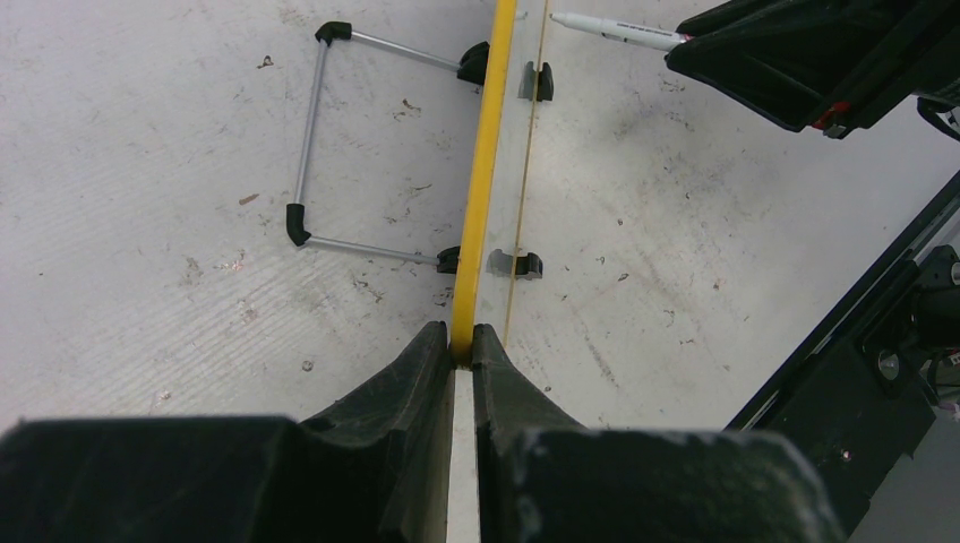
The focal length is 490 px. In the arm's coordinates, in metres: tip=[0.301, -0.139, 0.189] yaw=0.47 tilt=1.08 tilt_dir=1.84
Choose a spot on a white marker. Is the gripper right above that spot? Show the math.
White marker: at (644, 36)
Spot straight below the gripper: (373, 344)
Offset right in the picture ≈ 0.125 m
Offset up in the picture ≈ 0.170 m
Picture right, in the arm's axes = (cos(yaw), sin(yaw)) = (cos(0.47), sin(0.47)) = (0.892, 0.453)
Picture up, in the arm's axes = (-sin(yaw), cos(yaw)) = (-0.453, 0.892)
Move = offset right × picture right + offset up × picture up = 0.125 × (0.892, 0.453) + 0.170 × (-0.453, 0.892) = (0.034, 0.208) m
New position = tip + move = (0.301, -0.139) + (0.034, 0.208) = (0.335, 0.069) m
Distance to move = √(0.034² + 0.208²) = 0.211 m
Lined up (within 0.02 m)? 0.211 ≥ 0.02, so no
